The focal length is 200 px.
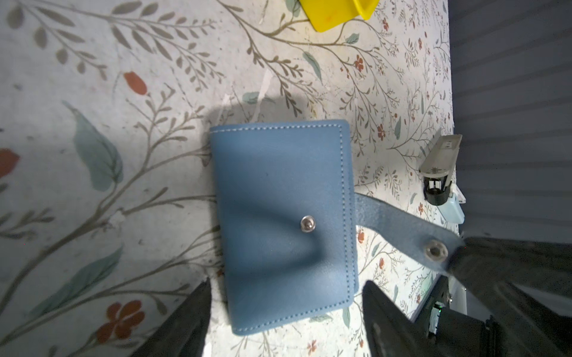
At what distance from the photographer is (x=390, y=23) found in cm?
25.0

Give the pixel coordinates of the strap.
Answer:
[399, 225]

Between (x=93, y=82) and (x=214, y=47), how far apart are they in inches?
2.25

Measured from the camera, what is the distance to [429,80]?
351 mm

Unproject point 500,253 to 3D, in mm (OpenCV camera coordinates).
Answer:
(77, 25, 71)

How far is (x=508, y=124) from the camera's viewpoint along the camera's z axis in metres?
0.434

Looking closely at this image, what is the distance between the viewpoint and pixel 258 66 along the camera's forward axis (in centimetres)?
12.6

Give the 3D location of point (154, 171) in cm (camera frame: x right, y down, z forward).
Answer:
(-5.9, -0.3, 9.0)

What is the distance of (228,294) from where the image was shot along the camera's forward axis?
0.318 feet

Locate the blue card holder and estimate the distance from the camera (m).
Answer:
(284,216), 0.098 m

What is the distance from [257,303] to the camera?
9.8 centimetres

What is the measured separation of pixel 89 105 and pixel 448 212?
488mm

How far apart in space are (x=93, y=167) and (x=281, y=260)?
0.285 ft

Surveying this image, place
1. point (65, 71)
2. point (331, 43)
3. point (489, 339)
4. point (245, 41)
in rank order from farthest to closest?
1. point (489, 339)
2. point (331, 43)
3. point (245, 41)
4. point (65, 71)

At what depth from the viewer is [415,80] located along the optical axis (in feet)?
1.000

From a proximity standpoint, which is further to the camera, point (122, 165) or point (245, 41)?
point (245, 41)

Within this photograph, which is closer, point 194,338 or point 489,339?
point 194,338

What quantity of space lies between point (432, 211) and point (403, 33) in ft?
0.895

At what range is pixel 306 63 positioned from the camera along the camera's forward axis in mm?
154

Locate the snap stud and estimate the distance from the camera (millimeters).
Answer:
(307, 223), 101 millimeters
